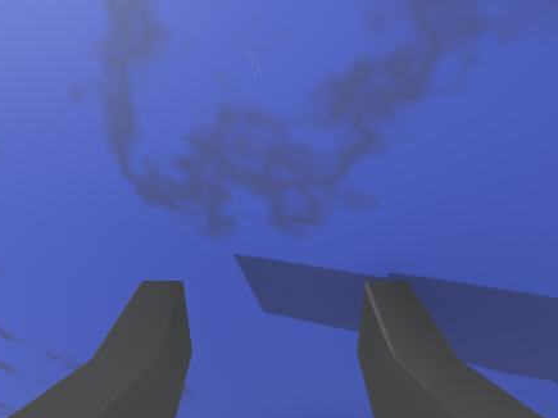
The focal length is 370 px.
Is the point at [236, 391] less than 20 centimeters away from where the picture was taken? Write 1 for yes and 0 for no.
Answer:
1
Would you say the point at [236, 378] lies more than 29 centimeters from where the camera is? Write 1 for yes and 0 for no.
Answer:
0
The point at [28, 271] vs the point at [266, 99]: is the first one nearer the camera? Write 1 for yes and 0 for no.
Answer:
0
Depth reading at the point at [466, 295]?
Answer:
roughly 8.8 centimeters
